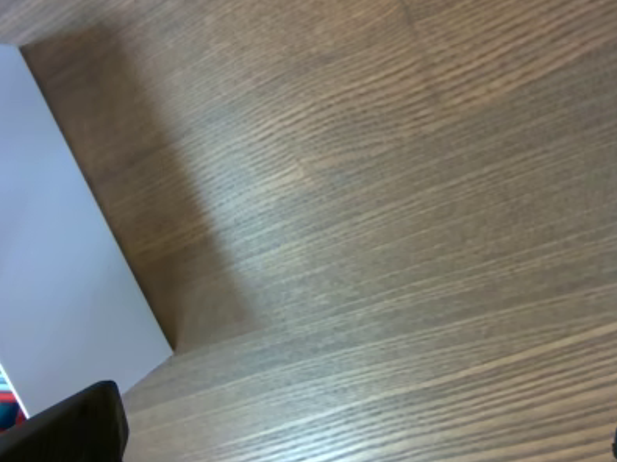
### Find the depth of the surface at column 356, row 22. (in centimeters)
about 23.1cm

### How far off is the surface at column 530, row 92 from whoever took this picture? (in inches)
about 8.4in

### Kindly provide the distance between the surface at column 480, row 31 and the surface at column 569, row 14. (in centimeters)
about 3.8cm

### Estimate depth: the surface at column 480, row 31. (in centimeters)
about 21.4cm

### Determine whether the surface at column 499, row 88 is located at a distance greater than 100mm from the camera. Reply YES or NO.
YES

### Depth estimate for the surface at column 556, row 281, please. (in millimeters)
about 228mm

